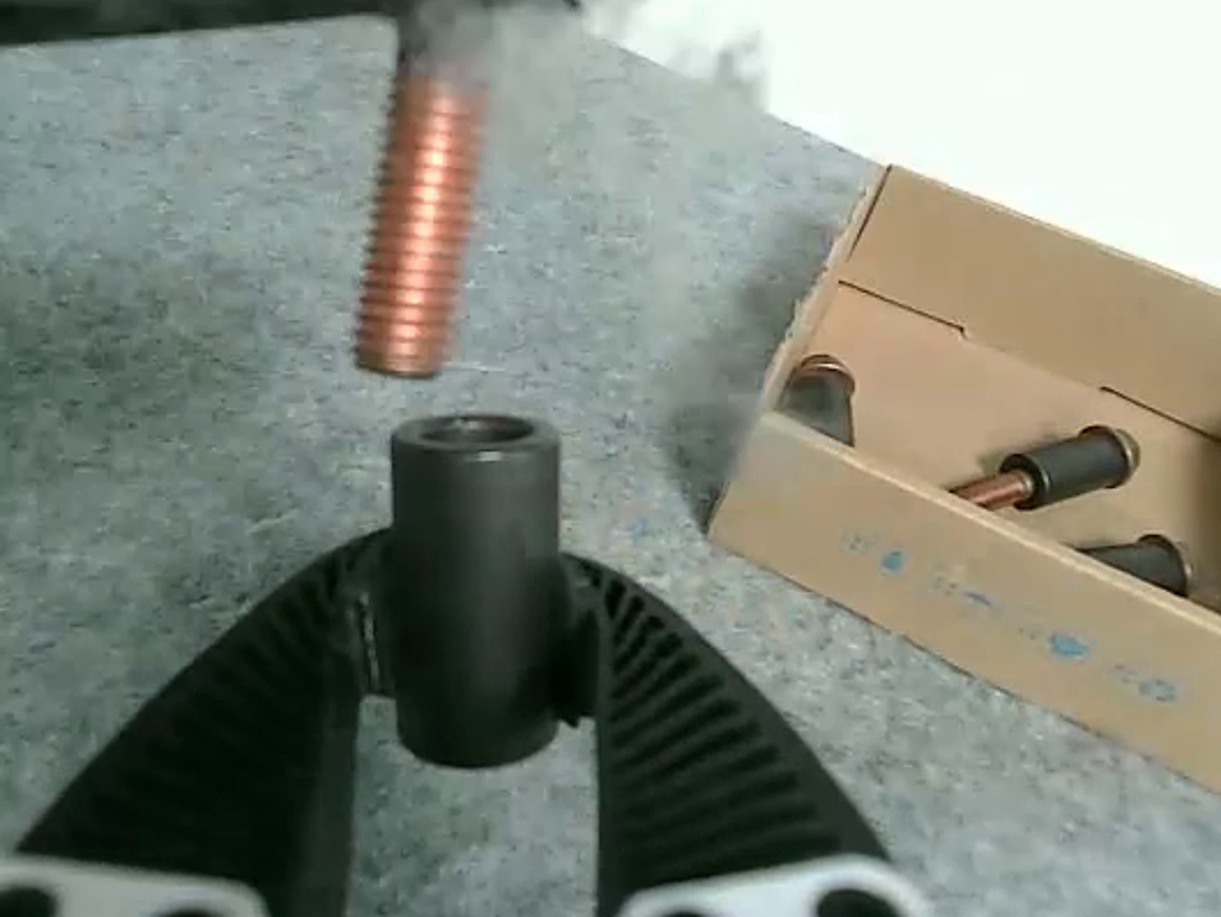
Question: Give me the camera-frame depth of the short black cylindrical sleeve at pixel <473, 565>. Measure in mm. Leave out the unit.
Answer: 112

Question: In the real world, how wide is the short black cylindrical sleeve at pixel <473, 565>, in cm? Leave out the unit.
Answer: 2.2

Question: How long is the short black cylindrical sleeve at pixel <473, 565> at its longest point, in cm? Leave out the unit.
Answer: 4.0

